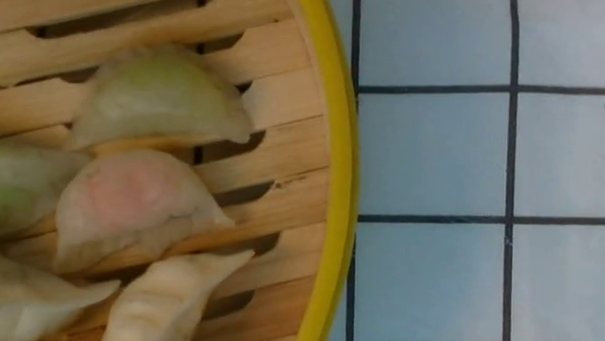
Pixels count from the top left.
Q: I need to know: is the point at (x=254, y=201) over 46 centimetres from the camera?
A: No
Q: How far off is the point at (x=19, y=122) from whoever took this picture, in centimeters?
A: I'd estimate 21.2 centimetres.
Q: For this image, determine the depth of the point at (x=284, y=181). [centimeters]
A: Around 21.3 centimetres.
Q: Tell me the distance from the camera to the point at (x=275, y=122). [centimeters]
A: Roughly 21.5 centimetres.
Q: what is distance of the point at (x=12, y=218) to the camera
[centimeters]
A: Maybe 20.4 centimetres.
